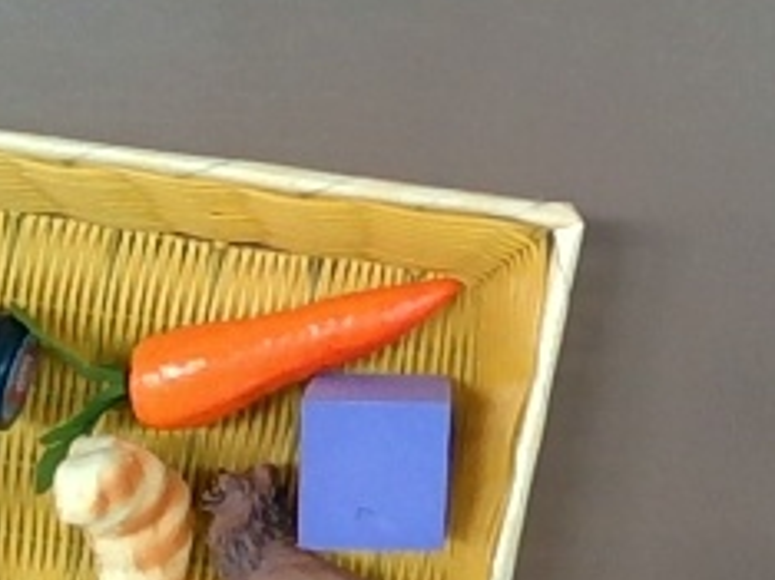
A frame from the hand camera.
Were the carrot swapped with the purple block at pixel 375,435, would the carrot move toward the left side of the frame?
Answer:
no
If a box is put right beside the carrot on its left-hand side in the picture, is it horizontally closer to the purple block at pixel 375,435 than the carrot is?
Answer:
no
